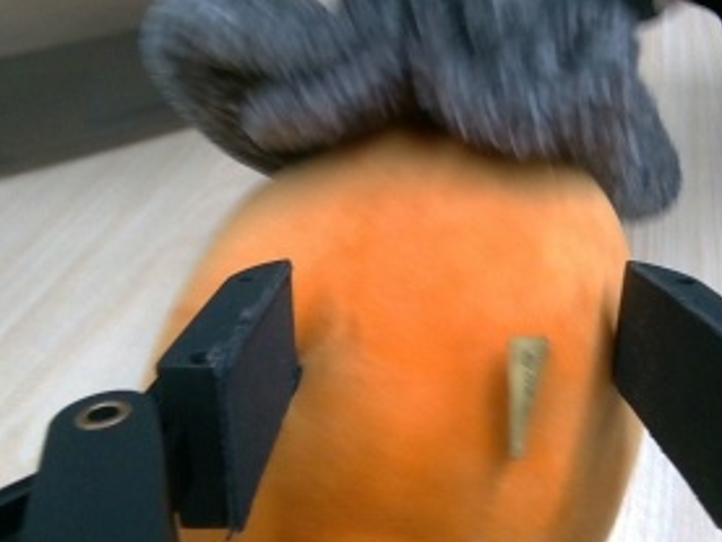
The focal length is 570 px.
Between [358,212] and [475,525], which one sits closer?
[475,525]

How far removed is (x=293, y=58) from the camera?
0.12 meters

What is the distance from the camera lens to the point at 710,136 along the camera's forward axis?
293mm

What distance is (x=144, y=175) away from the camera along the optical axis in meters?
0.28

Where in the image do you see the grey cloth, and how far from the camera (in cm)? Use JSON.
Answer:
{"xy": [441, 69], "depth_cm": 10.2}

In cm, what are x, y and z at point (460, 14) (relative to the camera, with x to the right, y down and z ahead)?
(1.8, -4.8, 10.3)

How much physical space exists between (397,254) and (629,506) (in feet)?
0.41

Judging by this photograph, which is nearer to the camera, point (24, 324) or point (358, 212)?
point (358, 212)

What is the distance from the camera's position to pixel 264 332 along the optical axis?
3.08 inches

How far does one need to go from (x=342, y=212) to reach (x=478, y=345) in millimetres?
38

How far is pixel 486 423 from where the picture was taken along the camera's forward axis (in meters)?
0.09

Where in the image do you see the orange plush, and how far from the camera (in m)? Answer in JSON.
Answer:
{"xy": [428, 290], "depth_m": 0.105}

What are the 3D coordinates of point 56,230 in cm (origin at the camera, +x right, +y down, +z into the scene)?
(-13.5, -1.8, 26.2)

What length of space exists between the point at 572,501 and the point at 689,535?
11.7cm

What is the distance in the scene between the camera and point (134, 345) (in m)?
0.22

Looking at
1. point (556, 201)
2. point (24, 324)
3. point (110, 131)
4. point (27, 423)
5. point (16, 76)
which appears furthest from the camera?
point (110, 131)

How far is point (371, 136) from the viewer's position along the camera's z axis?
0.12 metres

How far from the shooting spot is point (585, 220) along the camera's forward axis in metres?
0.11

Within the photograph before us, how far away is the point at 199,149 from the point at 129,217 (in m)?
0.05
